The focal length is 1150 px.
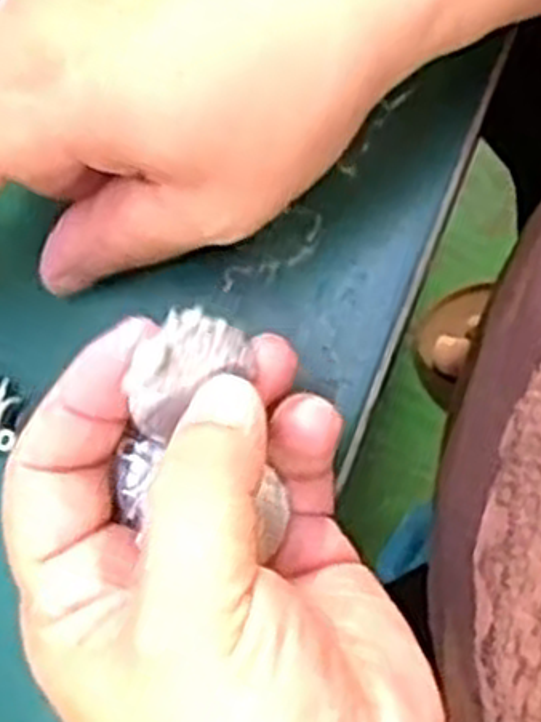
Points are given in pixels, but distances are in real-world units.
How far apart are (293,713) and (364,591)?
0.05m

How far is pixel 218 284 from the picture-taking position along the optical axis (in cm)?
29.5

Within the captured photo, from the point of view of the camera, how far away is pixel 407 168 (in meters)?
0.30

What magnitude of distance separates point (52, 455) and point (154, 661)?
0.06 metres

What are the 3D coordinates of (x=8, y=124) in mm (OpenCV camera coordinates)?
(-50, -46, 229)

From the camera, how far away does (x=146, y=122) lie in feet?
0.76

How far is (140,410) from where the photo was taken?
9.51 inches

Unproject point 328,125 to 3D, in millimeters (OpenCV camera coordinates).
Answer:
(13, -50, 243)

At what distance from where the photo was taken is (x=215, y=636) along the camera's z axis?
211mm

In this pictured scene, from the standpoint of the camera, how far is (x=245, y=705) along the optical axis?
209 mm

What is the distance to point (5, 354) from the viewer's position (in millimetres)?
300

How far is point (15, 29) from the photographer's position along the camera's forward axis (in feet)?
0.77

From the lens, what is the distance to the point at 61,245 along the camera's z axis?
0.910ft

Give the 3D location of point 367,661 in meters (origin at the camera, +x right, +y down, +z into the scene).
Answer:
(0.020, 0.061, 0.237)

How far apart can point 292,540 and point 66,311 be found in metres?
0.09
